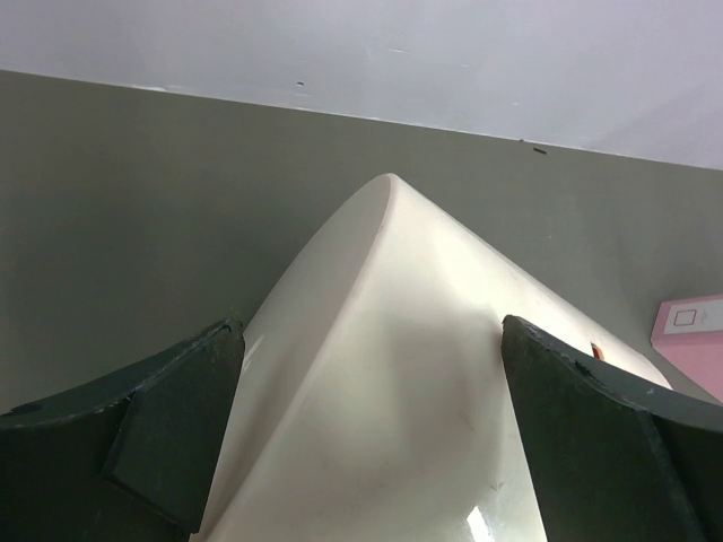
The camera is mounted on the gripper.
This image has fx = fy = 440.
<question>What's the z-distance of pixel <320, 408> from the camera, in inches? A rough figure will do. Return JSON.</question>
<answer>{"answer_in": 5}</answer>
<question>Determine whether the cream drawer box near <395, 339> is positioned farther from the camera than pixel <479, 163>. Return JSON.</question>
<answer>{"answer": false}</answer>
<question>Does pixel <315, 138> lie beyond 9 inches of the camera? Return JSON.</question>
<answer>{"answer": true}</answer>
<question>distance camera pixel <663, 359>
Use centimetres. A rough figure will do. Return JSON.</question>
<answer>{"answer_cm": 57}</answer>
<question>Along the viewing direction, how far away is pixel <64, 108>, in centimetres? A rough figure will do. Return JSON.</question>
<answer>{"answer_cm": 32}</answer>
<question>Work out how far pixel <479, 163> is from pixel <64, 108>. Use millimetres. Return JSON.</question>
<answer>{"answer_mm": 389}</answer>
